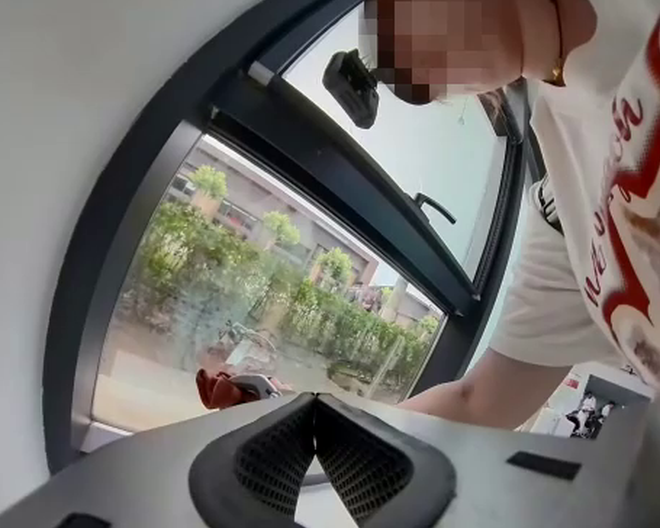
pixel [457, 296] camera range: 62.2 cm
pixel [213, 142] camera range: 31.4 cm
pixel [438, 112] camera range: 56.0 cm
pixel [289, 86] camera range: 25.8 cm
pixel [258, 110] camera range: 26.1 cm
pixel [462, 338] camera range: 66.8 cm
